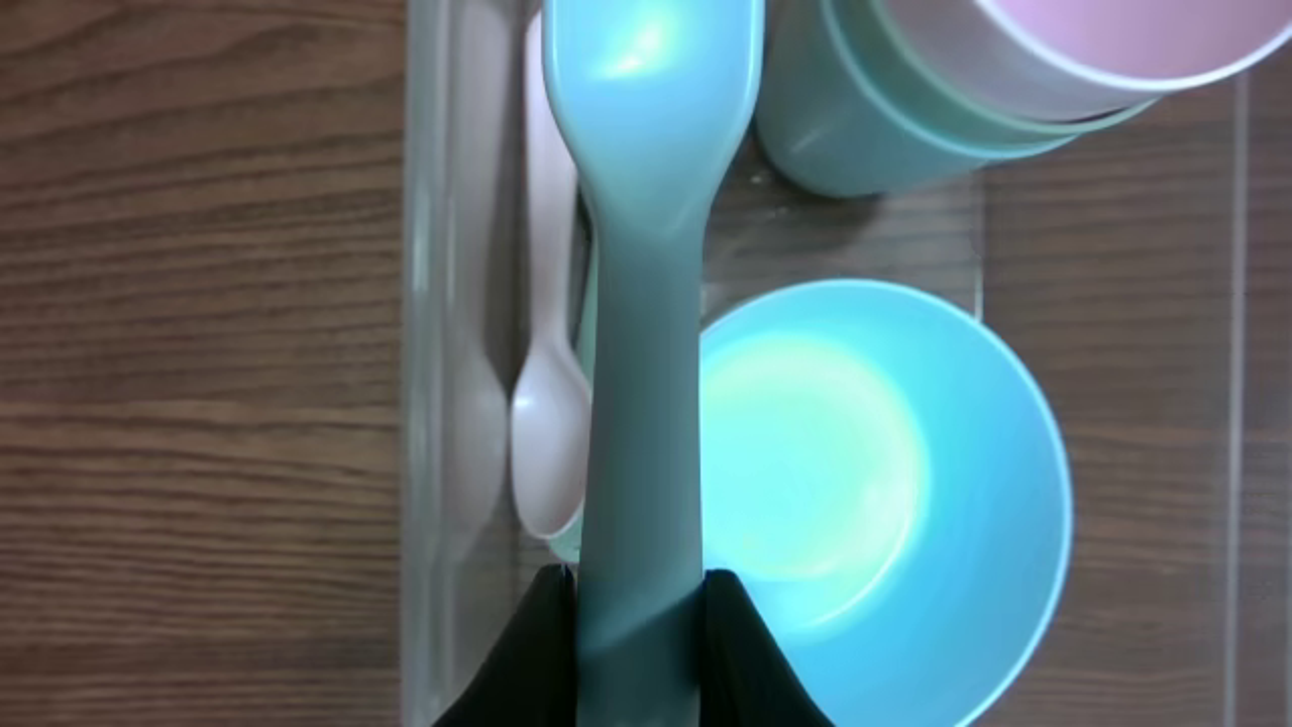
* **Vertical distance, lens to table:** 8.5 inches.
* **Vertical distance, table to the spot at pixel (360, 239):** 0.0 inches.
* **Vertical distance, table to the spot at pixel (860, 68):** 3.4 inches.
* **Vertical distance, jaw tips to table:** 4.8 inches.
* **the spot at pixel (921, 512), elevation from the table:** 1.2 inches.
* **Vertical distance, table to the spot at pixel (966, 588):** 1.8 inches.
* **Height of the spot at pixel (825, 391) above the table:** 1.0 inches.
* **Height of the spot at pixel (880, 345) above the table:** 1.8 inches.
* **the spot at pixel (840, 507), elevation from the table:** 0.9 inches.
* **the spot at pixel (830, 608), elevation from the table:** 0.9 inches.
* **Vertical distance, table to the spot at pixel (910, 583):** 1.3 inches.
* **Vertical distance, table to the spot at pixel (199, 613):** 0.0 inches.
